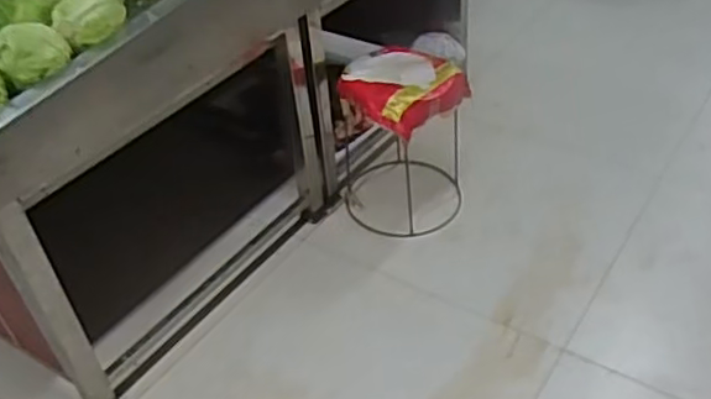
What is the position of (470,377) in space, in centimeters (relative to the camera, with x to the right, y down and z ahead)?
(25.8, 39.8, 164.0)

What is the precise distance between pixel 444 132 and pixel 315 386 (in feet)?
2.622

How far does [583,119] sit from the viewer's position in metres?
2.370

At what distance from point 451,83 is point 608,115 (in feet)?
2.766

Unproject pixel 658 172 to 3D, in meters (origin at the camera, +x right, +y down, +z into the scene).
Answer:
(0.925, -0.084, 2.208)

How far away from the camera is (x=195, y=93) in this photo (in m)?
1.550

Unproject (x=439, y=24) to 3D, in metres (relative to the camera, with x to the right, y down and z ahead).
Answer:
(0.271, -0.562, 2.378)

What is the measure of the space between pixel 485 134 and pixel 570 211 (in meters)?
0.394

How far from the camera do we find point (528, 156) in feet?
7.352

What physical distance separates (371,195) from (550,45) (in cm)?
95.9

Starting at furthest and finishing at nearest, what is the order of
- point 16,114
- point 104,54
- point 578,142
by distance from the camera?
point 578,142
point 104,54
point 16,114

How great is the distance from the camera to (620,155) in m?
2.272

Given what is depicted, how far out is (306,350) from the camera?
5.853ft

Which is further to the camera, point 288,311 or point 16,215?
point 288,311

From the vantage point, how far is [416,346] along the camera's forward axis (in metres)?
1.731

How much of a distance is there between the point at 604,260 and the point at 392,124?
68.3 cm

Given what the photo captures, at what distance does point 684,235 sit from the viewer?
1.975 meters

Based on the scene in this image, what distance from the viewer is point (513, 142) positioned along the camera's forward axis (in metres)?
2.283

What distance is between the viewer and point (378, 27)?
7.805ft

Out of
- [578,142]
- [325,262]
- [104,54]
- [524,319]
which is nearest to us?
[104,54]

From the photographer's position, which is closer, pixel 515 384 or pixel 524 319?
pixel 515 384

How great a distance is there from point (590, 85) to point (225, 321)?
144.5 centimetres

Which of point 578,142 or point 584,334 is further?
point 578,142
